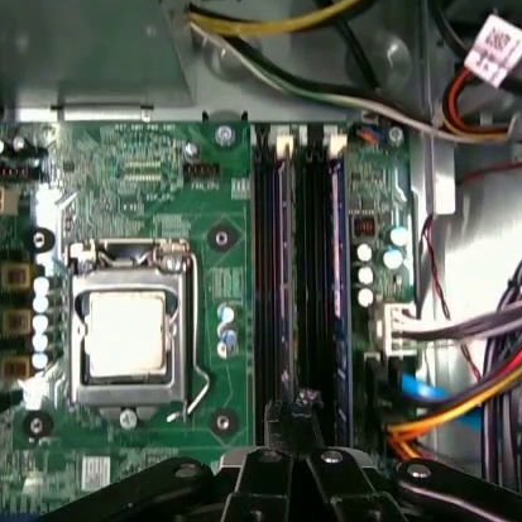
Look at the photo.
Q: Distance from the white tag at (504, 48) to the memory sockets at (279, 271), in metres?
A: About 0.112 metres
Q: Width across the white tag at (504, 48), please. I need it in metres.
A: About 0.013 metres
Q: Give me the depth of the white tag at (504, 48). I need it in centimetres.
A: About 14.1 centimetres
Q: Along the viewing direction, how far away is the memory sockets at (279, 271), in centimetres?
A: About 20.5 centimetres
